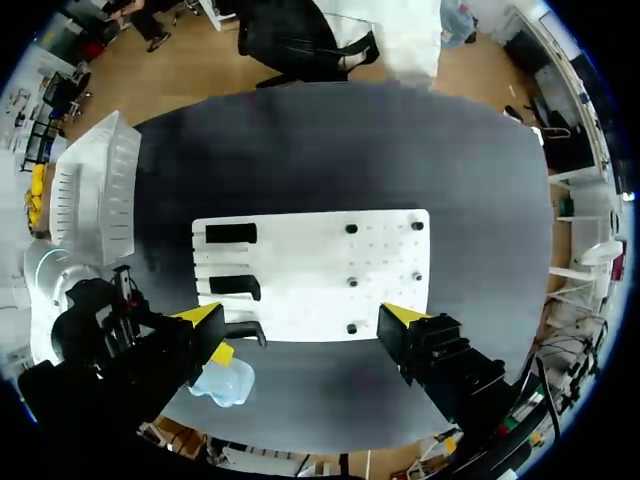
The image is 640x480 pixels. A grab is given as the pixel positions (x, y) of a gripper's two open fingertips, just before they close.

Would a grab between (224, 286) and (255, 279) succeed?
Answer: No

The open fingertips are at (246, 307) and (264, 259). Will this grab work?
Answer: Yes

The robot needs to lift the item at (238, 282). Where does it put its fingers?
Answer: [[238, 265], [241, 300]]

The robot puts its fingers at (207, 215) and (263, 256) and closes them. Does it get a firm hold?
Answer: Yes

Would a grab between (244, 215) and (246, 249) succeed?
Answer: Yes

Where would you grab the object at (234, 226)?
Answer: [[235, 215], [235, 251]]

